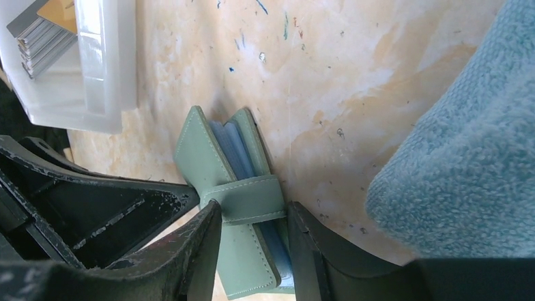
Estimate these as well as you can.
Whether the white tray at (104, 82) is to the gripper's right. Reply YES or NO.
NO
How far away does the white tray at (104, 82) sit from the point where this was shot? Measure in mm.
Approx. 223 mm
